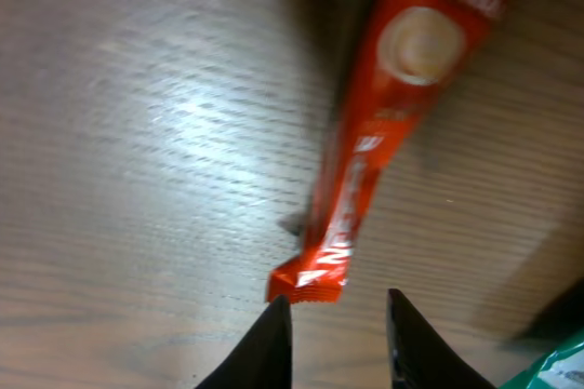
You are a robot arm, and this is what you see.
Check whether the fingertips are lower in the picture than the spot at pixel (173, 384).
No.
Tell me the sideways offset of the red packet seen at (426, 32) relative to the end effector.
Right 2.1 centimeters.
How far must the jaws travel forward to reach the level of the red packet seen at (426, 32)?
Around 1.4 centimeters.
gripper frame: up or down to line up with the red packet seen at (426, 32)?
Up.
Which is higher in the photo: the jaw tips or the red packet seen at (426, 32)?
The red packet seen at (426, 32).
